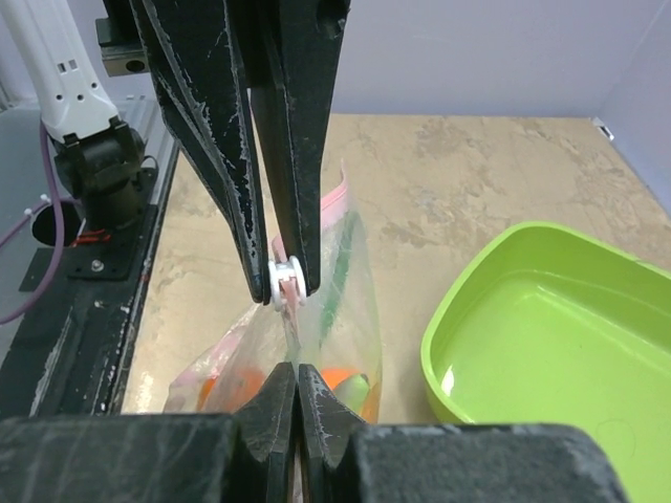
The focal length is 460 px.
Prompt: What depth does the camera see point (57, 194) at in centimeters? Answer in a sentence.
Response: The camera sees point (57, 194) at a depth of 45.0 cm.

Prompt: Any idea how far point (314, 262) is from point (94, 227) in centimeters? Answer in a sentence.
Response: Point (314, 262) and point (94, 227) are 49.8 cm apart.

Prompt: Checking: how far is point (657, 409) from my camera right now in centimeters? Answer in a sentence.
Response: Relative to the camera, point (657, 409) sits at a depth of 46.8 cm.

